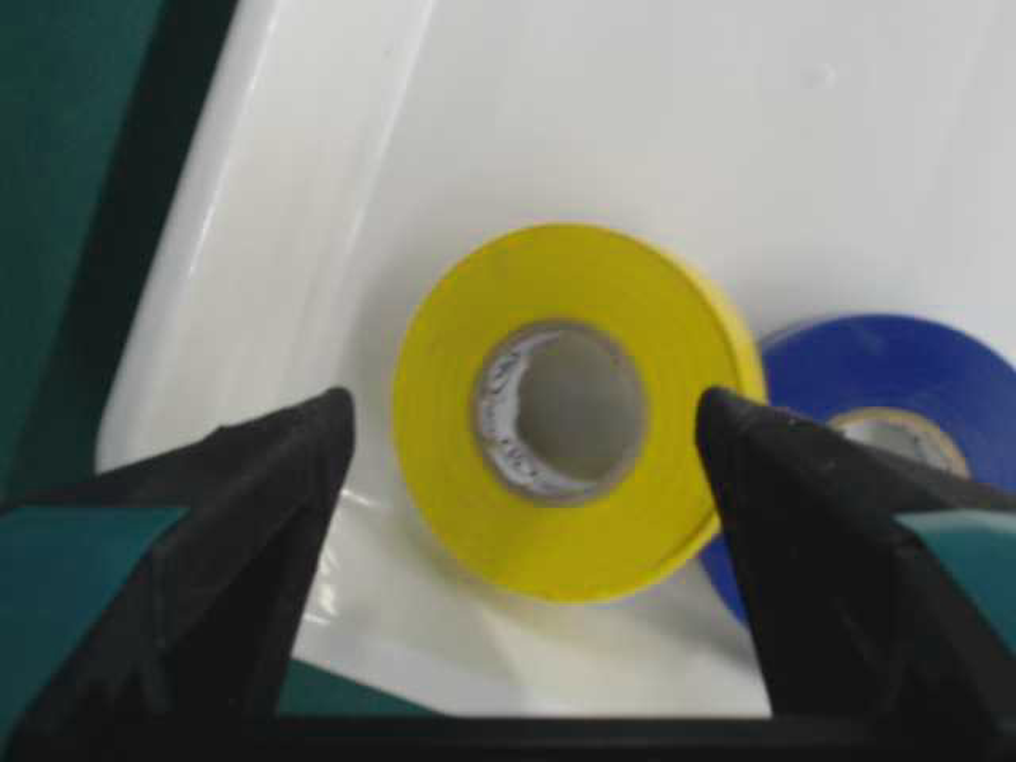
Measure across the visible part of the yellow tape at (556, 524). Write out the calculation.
Physical size ≈ 7.3 cm
Edge pixels: (500, 589), (632, 239)
Size in the image = √((632 − 500)² + (589 − 239)²) = 374 px
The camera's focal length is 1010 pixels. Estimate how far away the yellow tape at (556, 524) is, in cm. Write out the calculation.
Depth = focal length × physical size ÷ size in the image = 1010 × 7.3 ÷ 374 = 19.7 cm
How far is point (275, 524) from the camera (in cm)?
12.9
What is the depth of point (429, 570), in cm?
21.9
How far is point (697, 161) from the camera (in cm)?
22.1
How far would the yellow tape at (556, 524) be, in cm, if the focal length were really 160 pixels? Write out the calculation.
Depth = focal length × physical size ÷ size in the image = 160 × 7.3 ÷ 374 = 3.1 cm
